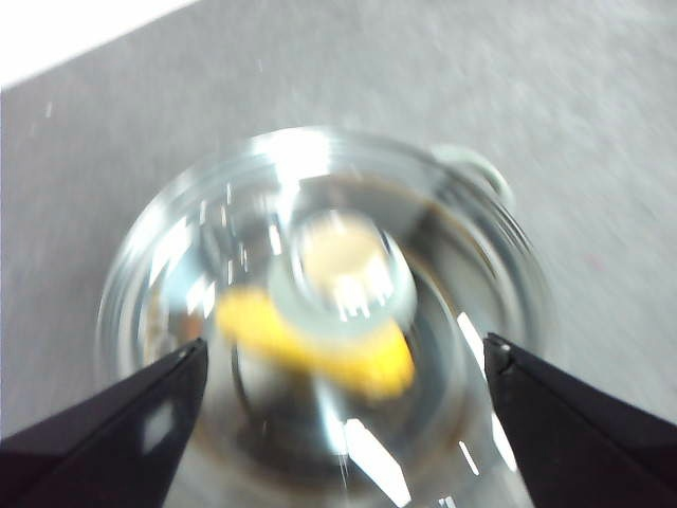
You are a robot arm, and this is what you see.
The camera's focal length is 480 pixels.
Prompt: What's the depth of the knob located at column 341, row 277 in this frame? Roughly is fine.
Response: Approximately 0.21 meters

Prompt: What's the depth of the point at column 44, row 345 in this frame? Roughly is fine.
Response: Approximately 0.38 meters

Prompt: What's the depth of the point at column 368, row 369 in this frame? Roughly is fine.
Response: Approximately 0.26 meters

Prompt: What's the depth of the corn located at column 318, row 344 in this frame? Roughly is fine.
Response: Approximately 0.23 meters

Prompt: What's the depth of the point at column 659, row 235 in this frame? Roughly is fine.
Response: Approximately 0.46 meters

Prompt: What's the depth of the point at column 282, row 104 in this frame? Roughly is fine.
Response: Approximately 0.51 meters

